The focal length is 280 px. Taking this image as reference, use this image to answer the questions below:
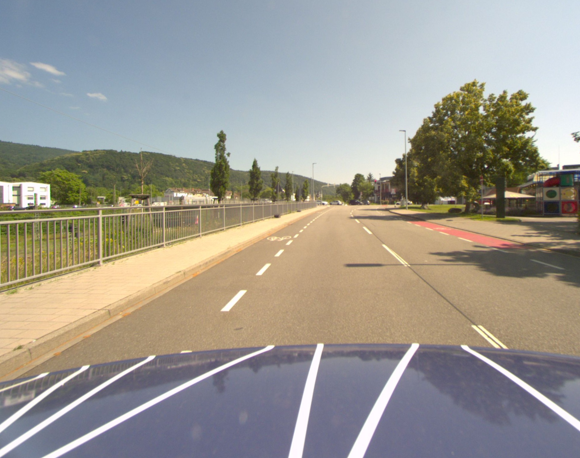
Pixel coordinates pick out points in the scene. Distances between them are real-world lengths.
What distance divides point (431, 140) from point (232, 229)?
1695 cm

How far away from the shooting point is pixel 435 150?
20501 millimetres

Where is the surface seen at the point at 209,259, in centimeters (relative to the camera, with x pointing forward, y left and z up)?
(818, 218, -81)

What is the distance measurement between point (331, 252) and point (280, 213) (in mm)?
18094

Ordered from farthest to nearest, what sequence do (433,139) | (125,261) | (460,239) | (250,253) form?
(433,139) → (460,239) → (250,253) → (125,261)

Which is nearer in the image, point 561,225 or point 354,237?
point 354,237

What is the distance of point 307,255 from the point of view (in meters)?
8.73

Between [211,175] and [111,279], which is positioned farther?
[211,175]

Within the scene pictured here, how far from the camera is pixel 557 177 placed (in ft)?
74.2

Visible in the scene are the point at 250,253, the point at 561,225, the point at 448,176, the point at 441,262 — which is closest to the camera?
the point at 441,262

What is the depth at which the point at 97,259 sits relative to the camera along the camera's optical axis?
7.64m

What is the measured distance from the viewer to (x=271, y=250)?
32.6ft

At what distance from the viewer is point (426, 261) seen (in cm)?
727

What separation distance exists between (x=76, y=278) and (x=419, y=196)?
140 ft

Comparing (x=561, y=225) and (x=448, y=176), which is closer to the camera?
(x=561, y=225)

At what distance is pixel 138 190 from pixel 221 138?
26.9ft

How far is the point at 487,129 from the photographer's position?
18.9m

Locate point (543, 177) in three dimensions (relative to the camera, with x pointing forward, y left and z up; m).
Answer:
(22.35, -22.56, 4.48)

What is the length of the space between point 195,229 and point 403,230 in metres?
10.1

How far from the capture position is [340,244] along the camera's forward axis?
10.5 meters

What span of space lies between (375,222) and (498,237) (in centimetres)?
911

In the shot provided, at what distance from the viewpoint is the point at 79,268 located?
292 inches

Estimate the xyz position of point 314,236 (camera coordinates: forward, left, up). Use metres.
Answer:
(13.12, -1.20, -0.30)
